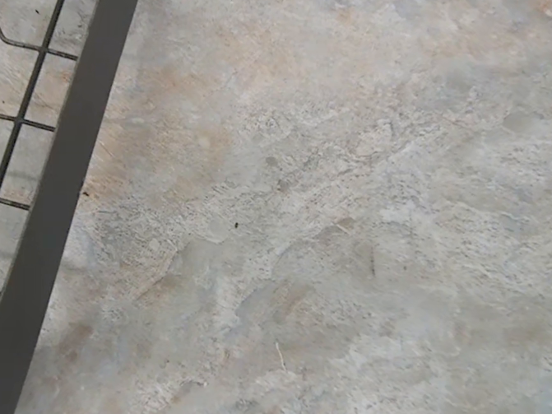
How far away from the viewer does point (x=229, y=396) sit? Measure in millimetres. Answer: It's roughly 233 mm from the lens.
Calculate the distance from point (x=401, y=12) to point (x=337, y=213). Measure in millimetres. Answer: 120 mm or so.
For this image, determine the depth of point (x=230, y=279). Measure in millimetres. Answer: Somewhere near 250 mm.
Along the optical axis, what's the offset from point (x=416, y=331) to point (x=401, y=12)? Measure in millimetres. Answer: By about 62 mm.
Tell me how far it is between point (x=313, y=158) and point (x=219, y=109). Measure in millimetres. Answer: Close to 52 mm.
